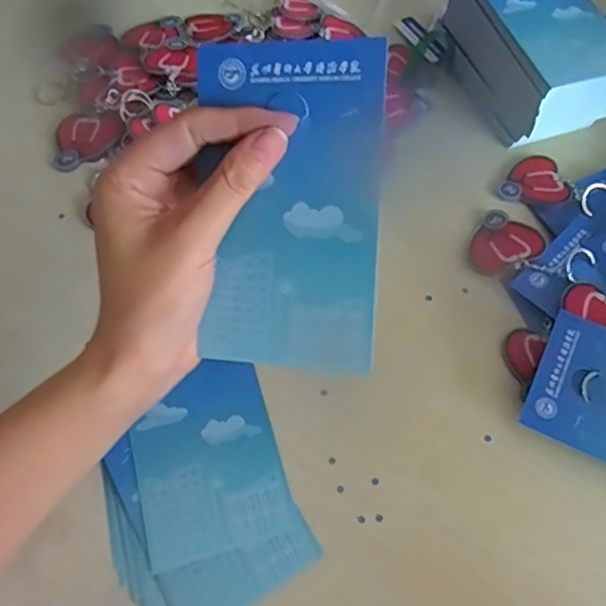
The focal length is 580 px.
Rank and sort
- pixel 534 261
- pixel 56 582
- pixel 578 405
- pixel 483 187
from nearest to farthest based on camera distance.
pixel 56 582, pixel 578 405, pixel 534 261, pixel 483 187

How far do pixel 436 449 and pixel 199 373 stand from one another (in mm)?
148

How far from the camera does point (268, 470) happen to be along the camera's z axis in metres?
0.327

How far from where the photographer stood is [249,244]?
9.99 inches

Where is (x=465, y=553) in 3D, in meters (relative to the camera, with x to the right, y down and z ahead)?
(0.087, 0.134, 0.311)

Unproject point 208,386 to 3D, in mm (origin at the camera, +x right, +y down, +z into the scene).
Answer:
(-56, 50, 346)

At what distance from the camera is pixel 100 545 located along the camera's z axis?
12.09 inches

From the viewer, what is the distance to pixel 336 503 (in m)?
0.324

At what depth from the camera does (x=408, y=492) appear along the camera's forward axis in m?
0.330

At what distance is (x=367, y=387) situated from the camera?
36.2 cm

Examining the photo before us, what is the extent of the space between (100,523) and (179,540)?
0.146 ft

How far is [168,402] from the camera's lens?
1.120 feet

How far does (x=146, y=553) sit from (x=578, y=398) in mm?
259

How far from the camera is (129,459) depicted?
32.6 centimetres

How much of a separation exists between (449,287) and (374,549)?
0.581ft

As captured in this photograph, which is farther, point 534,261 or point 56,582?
point 534,261

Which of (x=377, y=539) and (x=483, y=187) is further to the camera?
(x=483, y=187)

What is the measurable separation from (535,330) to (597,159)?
17.4 centimetres

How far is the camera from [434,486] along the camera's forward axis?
13.11 inches

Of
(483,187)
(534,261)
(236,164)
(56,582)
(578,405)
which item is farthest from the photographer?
(483,187)

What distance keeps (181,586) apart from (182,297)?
16.2cm

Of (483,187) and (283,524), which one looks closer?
(283,524)

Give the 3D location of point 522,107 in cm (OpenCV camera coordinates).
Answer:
(16.2, -14.5, 43.0)
